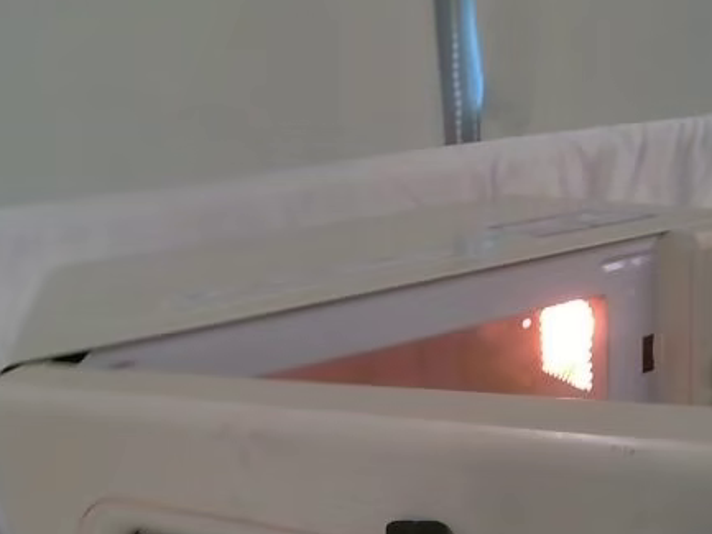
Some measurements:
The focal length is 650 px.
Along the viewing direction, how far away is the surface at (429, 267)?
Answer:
33.7 centimetres
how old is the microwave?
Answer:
Can't tell from the photo.
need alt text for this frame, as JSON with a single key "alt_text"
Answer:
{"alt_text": "Cream microwave with its door partly open and a bright light glowing inside, in front of a pale wall"}
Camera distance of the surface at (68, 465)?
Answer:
21.9 centimetres
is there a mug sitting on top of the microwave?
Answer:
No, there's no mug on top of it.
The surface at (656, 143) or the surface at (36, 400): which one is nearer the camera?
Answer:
the surface at (36, 400)
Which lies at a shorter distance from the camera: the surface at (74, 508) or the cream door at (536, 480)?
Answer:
the cream door at (536, 480)
